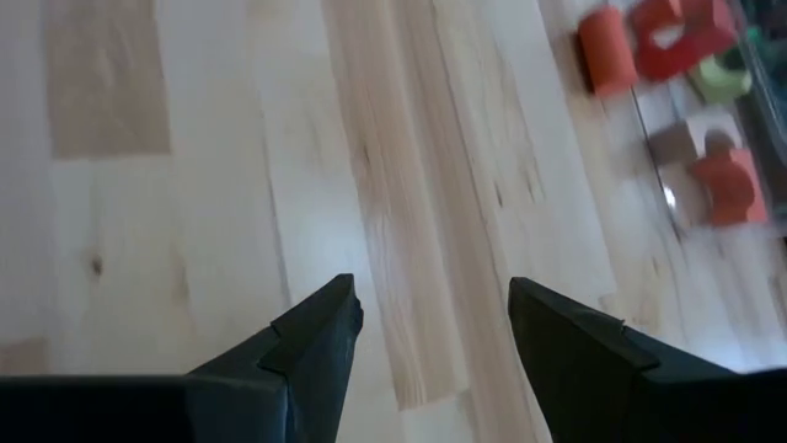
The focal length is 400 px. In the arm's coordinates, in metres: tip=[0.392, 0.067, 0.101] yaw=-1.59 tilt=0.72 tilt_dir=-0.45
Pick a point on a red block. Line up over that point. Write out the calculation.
Red block: at (717, 22)
Going straight down, the gripper lands at: (347, 315)
Gap right in the picture ~ 0.243 m
Gap up in the picture ~ 0.205 m
Picture right, in the arm's axes = (cos(yaw), sin(yaw)) = (cos(-1.59), sin(-1.59)) = (-0.019, -1.000)
Picture up, in the arm's axes = (-sin(yaw), cos(yaw)) = (1.000, -0.019)
Move = gap right * picture right + gap up * picture up = 0.243 * (-0.019, -1.000) + 0.205 * (1.000, -0.019) = (0.200, -0.247) m
Target = tip + move = (0.392, 0.067) + (0.200, -0.247) = (0.592, -0.180) m
Length of the move = sqrt(0.200**2 + (-0.247)**2) = 0.318 m
Already lined up (within 0.02 m)? 0.318 >= 0.02, so no
